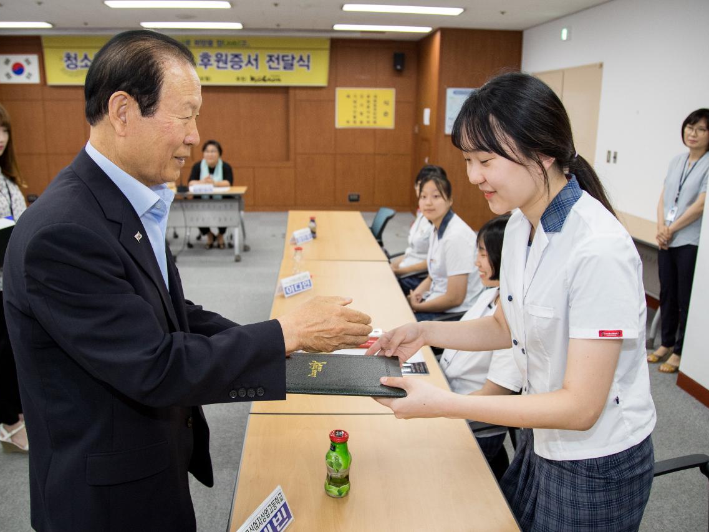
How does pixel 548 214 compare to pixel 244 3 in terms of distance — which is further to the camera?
pixel 244 3

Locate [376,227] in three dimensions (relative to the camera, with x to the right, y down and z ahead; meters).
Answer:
(0.21, -0.37, 5.43)

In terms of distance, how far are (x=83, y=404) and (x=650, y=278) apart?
4592 millimetres

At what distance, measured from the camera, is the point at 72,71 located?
9061mm

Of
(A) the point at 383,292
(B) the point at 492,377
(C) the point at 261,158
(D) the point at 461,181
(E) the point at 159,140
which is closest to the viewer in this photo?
(E) the point at 159,140

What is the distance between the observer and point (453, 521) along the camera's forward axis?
1.31 metres

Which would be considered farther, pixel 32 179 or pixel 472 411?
pixel 32 179

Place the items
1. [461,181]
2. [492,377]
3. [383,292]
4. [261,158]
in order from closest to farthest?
1. [492,377]
2. [383,292]
3. [461,181]
4. [261,158]

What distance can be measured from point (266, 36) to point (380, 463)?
870 cm

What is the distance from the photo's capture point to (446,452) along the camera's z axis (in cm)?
159

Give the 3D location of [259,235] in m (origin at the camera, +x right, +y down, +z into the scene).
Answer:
(-1.36, -0.44, 7.97)

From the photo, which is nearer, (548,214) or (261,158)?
(548,214)

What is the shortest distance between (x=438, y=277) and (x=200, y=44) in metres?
7.30

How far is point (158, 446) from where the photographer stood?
1.17 metres

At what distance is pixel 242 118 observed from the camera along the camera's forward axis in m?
9.56

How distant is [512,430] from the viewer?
2.17 m

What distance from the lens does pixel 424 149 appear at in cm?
899

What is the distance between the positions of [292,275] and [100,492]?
2.12 m

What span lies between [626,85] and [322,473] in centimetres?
535

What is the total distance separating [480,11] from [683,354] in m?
4.76

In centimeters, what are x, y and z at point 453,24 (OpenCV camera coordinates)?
(135, -329, 769)

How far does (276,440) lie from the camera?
5.36ft

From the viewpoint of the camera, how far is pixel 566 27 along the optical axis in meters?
6.69
